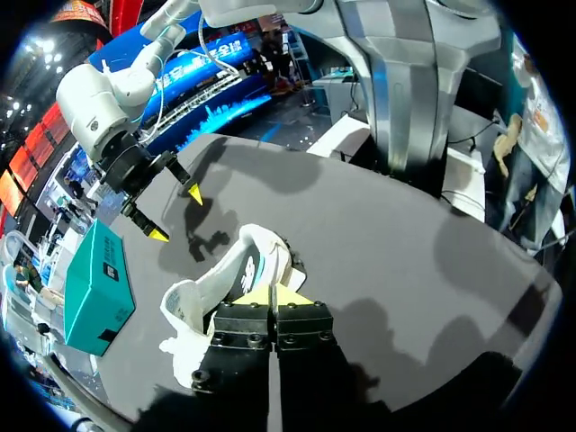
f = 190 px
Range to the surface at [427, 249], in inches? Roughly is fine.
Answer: 9 in
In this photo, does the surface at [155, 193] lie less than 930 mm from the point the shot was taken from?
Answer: yes
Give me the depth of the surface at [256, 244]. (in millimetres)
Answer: 222 mm
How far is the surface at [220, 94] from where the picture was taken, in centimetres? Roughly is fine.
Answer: 206 cm
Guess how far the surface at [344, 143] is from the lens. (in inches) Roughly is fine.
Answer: 32 in
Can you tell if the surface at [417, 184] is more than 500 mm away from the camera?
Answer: yes
